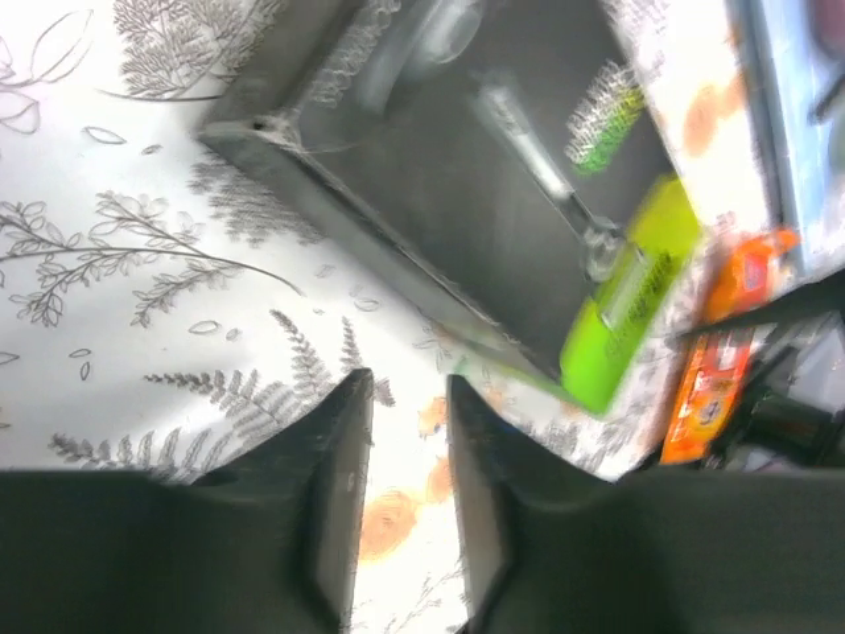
In centimeters, how far is the orange packet from the fingertips along x, y and z, given camera axes x right, y down, z forward? Positive values mean it lies in that axis's positive direction from the fingertips.
(23.7, -4.5, 21.2)
